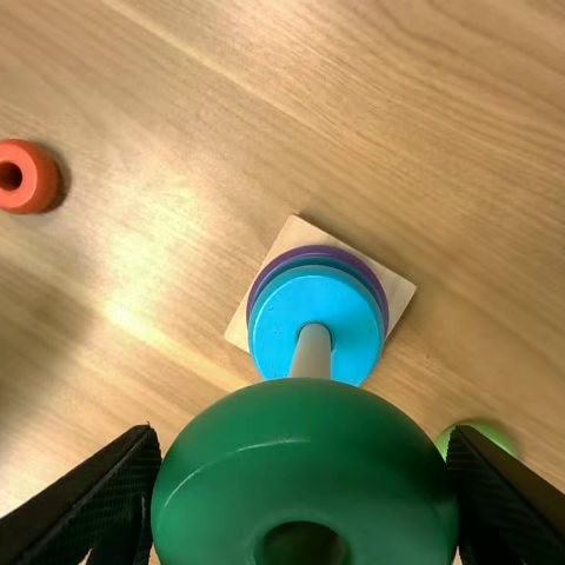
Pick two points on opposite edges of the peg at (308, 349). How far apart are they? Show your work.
True span: about 1.3 cm
Endpoints: (295, 349), (331, 351)
Span in the image = sqrt((331 - 295)^2 + (351 - 349)^2) = 36 px
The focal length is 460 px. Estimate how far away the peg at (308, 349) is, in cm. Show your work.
Distance = focal length * true span / span in the image = 460 * 1.3 / 36 = 16.6 cm
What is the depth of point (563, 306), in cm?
27.4
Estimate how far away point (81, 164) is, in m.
0.279
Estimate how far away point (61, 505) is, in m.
0.062
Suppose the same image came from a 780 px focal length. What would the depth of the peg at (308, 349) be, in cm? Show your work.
Distance = focal length * true span / span in the image = 780 * 1.3 / 36 = 28.2 cm
